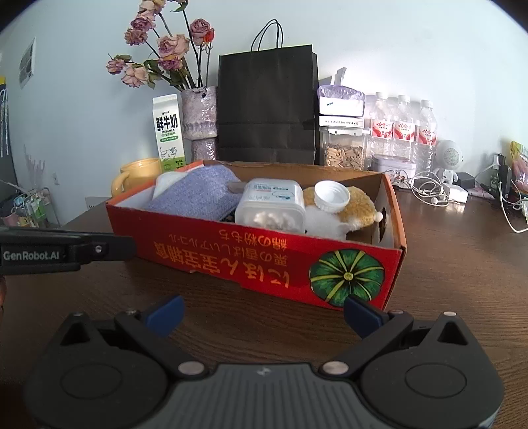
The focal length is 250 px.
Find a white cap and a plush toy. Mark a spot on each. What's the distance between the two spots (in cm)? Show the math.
White cap: pixel (332, 196), depth ≈ 26.1 cm
Plush toy: pixel (350, 205), depth ≈ 27.8 cm
Difference across the image ≈ 2.8 cm
Depth difference = 27.8 - 26.1 = 1.7 cm
Straight-line distance = √(difference across the image² + depth difference²) = √(2.8² + 1.7²) = 3.3 cm
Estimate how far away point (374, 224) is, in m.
0.301
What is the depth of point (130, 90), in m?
0.725
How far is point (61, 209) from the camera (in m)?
1.277
